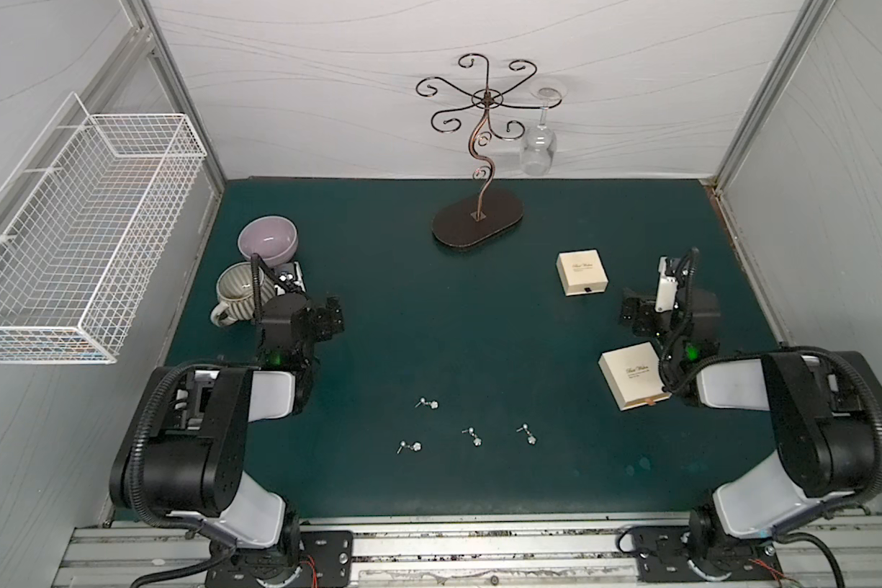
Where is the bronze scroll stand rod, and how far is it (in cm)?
(491, 175), 107.6 cm
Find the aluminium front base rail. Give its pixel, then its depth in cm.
(579, 557), 76.7 cm
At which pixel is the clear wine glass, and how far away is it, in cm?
(541, 143), 98.3 cm
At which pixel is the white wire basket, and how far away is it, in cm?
(124, 188), 78.3 cm
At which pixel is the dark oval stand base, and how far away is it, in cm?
(465, 221), 114.3 cm
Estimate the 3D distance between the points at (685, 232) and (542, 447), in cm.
58.4
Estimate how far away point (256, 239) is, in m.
1.086
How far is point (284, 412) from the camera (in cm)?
67.0
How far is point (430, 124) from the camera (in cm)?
87.7
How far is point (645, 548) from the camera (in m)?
0.756
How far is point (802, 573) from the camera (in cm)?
76.1
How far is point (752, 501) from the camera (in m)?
0.596
